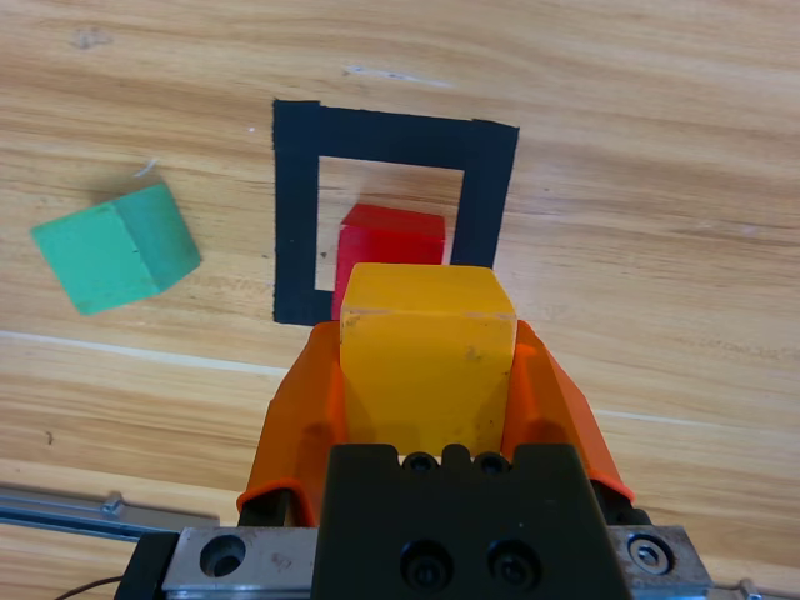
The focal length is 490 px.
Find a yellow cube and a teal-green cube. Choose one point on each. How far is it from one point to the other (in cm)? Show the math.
Yellow cube: pixel (429, 331), depth ≈ 12.1 cm
Teal-green cube: pixel (120, 250), depth ≈ 19.1 cm
Offset across the image ≈ 12.1 cm
Depth offset = 19.1 - 12.1 = 7.0 cm
Total distance = √(offset across the image² + depth offset²) = √(12.1² + 7.0²) = 14.0 cm
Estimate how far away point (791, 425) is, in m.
0.245
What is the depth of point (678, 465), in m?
0.261
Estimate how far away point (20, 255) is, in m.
0.241
